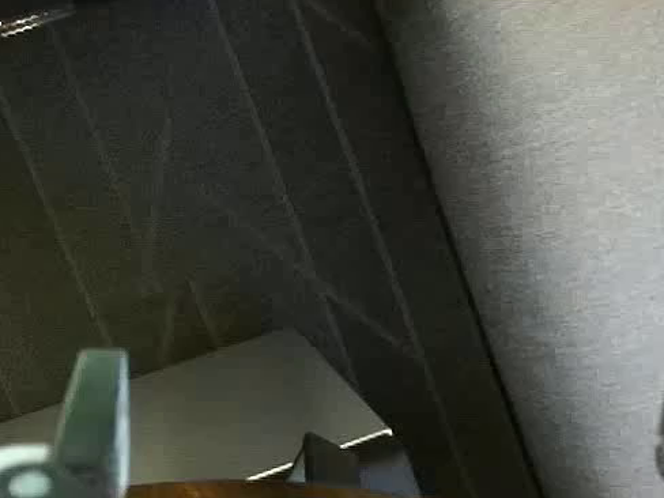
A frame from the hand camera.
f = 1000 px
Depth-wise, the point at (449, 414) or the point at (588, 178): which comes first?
the point at (588, 178)

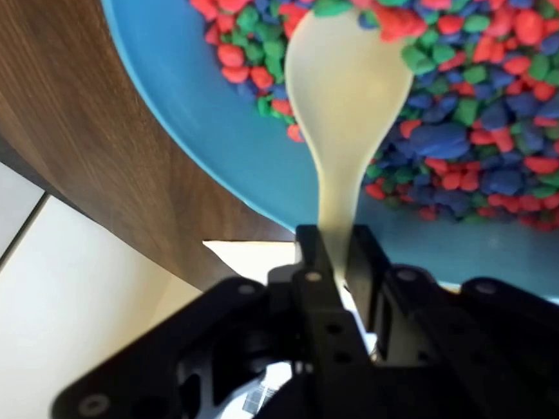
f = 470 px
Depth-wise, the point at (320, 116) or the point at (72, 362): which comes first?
the point at (320, 116)

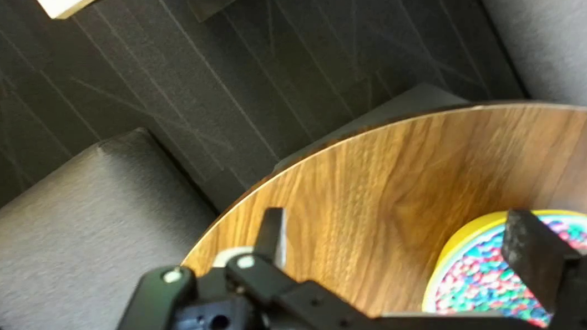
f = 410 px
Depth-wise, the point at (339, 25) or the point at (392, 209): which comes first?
the point at (392, 209)

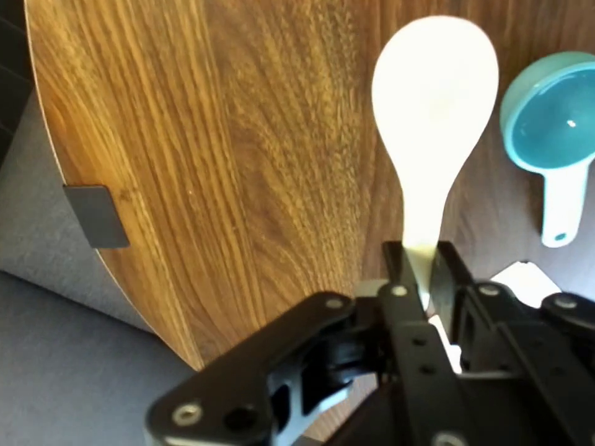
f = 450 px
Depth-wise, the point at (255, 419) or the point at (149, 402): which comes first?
the point at (255, 419)

